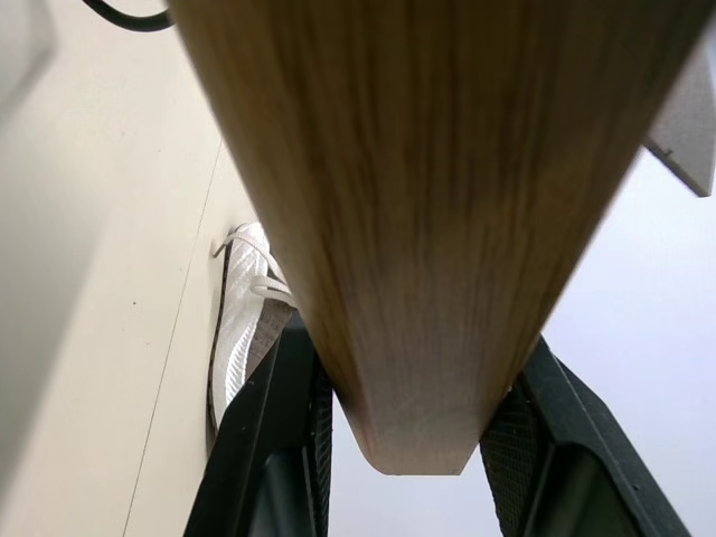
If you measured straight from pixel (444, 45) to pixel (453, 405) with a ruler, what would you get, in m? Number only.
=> 0.052
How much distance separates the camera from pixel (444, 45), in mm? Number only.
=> 32
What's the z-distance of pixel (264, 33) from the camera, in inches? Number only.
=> 1.3
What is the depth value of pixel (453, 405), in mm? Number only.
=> 67
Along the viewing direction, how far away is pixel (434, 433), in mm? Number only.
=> 78
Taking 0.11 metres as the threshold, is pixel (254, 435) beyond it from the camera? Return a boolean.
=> false
